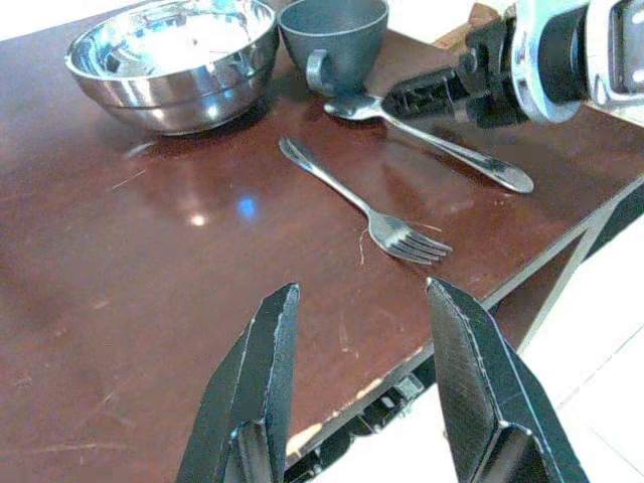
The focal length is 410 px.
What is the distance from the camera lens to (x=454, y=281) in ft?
0.787

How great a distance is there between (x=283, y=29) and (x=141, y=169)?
0.559ft

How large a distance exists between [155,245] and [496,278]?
22.2 cm

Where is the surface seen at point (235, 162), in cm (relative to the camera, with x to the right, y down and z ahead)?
(-7.3, -6.4, 34.2)

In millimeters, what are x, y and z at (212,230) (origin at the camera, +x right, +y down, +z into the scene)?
(-78, -6, 289)

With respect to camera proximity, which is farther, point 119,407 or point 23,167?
point 23,167

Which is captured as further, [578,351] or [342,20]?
[578,351]

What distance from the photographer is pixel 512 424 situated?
0.068 m

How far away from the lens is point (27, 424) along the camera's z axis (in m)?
0.203

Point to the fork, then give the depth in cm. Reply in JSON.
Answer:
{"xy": [391, 234], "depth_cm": 26.7}

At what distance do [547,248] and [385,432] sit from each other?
694 mm

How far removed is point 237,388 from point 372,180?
25.2 cm

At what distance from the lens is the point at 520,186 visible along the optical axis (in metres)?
0.283

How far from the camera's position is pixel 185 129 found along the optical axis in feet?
1.144

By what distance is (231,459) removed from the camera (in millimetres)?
68

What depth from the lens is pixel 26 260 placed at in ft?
0.932

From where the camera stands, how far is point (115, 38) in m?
0.379

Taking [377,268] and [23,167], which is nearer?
[377,268]
